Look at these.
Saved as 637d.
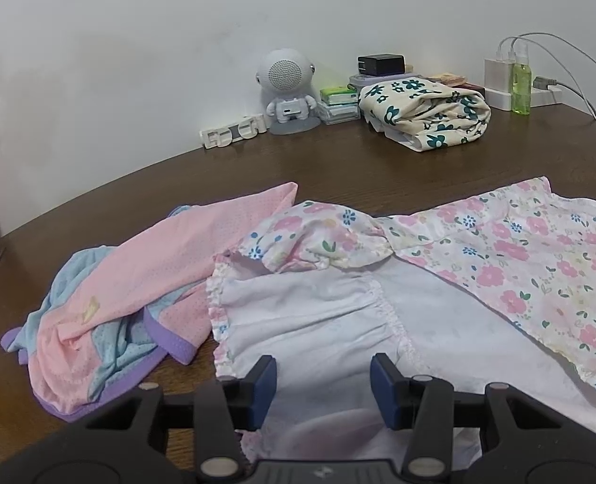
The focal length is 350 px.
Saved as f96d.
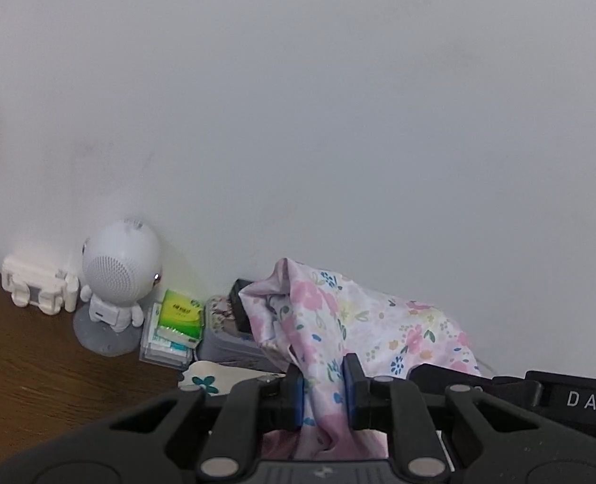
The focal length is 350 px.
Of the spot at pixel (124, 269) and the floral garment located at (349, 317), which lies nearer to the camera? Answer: floral garment located at (349, 317)
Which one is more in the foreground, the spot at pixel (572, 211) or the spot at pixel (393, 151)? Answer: spot at pixel (393, 151)
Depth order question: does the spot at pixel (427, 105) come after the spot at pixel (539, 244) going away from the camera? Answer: nope
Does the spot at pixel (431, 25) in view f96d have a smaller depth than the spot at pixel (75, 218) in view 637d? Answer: yep
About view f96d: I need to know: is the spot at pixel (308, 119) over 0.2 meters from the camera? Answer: yep
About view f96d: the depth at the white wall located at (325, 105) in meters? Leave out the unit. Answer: 0.332
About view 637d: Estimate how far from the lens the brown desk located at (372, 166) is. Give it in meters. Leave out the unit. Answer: 0.369
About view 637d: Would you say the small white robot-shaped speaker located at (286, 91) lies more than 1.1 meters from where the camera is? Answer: nope
